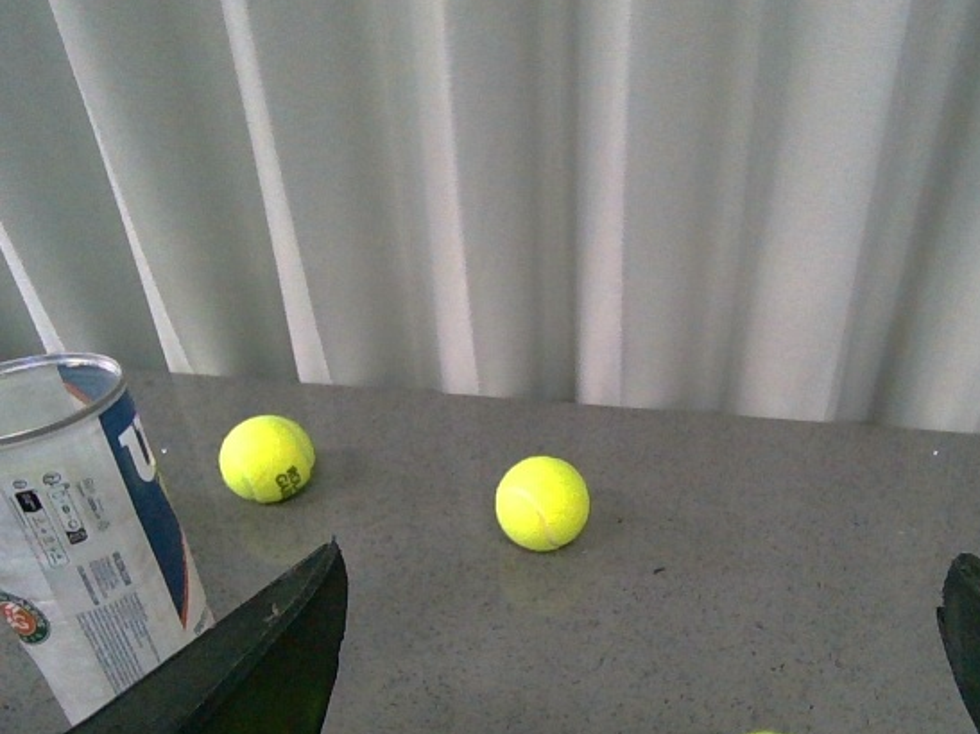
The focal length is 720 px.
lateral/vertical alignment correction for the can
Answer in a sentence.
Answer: You'd go 21.6cm to the left and 15.4cm down.
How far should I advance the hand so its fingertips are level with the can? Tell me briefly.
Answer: The can: 15.2cm.
